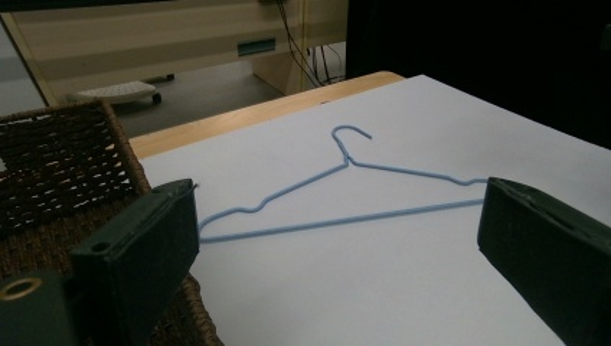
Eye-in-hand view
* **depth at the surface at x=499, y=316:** 268 millimeters.
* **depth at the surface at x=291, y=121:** 515 millimeters.
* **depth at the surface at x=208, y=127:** 527 millimeters.
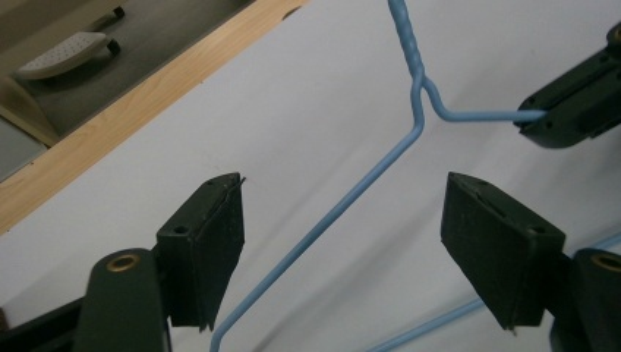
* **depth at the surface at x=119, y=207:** 245 millimeters.
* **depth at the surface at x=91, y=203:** 253 millimeters.
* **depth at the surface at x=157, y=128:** 285 millimeters.
